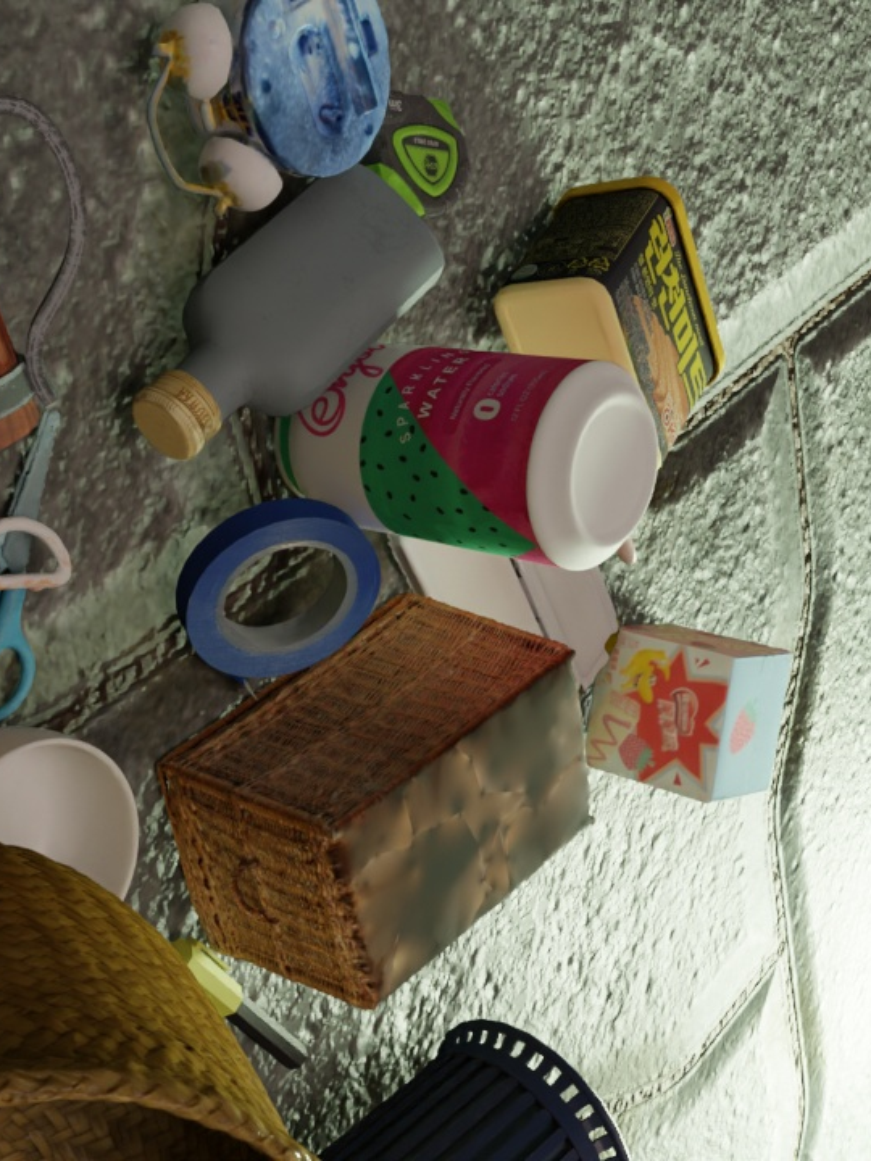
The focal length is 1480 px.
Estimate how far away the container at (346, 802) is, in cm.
72.1
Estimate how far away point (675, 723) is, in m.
0.891
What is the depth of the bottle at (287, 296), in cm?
64.8
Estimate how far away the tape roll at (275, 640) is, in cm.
67.8
